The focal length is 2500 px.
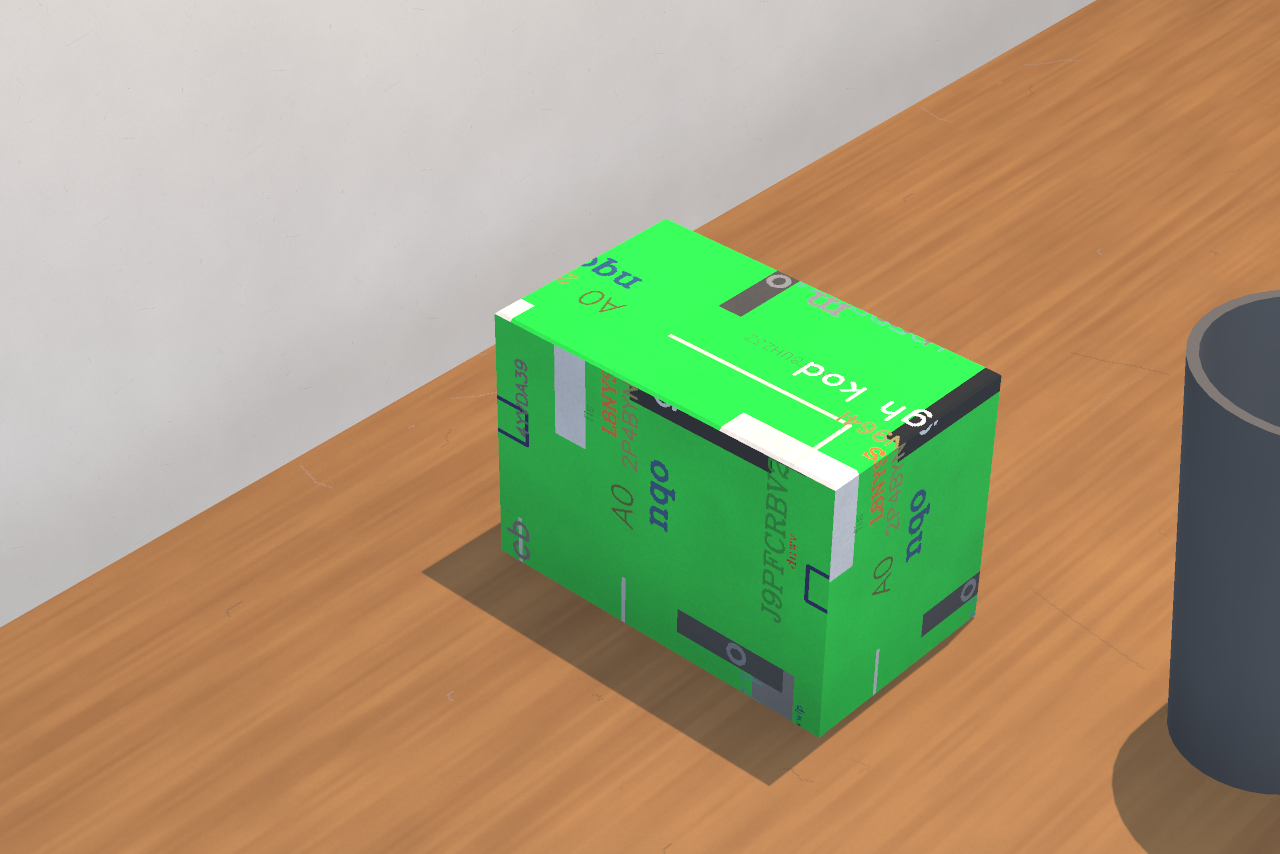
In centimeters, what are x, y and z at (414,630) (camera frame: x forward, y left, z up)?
(67.6, 6.1, -5.5)

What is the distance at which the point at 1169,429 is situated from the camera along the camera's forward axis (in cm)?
75.7

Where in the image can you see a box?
(744, 468)

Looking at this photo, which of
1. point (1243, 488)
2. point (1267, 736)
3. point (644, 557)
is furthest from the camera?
point (644, 557)

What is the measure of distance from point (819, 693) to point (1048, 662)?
0.237ft

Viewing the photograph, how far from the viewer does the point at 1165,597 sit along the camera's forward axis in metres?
0.691

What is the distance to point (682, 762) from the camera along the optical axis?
2.082ft

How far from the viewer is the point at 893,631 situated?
2.129ft

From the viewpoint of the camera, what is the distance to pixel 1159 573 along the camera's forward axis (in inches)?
27.53

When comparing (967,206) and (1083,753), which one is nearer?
(1083,753)

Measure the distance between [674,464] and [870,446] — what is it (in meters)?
0.053

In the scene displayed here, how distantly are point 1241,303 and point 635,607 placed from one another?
18.0 cm

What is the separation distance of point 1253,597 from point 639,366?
162mm

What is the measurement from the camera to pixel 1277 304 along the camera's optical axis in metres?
0.606

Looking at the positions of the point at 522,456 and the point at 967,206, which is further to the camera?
the point at 967,206

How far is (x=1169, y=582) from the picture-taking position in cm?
69.6

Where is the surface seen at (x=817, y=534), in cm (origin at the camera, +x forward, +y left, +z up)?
(60.8, -4.3, -2.6)

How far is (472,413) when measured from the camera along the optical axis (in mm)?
761
